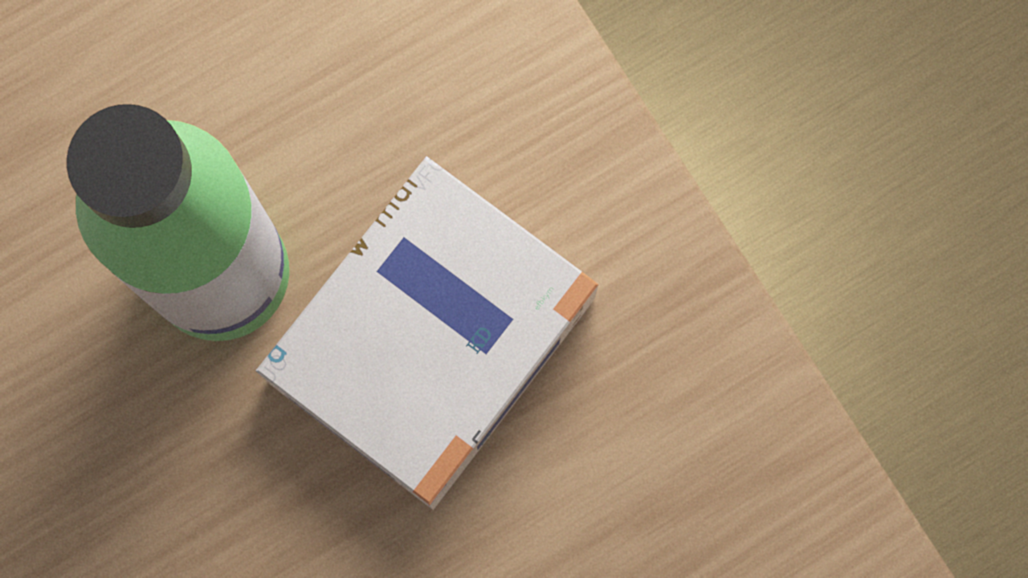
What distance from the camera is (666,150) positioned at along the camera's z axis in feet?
1.947

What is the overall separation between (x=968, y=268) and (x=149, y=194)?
105.9 centimetres

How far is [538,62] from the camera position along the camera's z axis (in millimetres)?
599

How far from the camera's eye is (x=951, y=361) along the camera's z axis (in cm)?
137.6

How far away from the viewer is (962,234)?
4.580ft

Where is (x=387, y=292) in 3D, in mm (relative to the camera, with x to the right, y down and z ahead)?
(-41, 1, 556)

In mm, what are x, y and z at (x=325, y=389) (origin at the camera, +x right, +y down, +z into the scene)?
(-61, 32, 550)

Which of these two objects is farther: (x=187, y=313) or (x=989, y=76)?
(x=989, y=76)

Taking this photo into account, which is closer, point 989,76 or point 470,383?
point 470,383

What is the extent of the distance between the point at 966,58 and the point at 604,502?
95.7 centimetres

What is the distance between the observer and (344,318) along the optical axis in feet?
1.820

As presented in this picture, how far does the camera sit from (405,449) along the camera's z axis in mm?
547

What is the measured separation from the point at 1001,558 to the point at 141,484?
36.96 inches

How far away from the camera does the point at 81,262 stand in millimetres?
586

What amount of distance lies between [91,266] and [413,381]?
123 millimetres

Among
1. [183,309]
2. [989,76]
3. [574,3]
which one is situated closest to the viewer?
[183,309]

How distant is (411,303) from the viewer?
1.823 feet
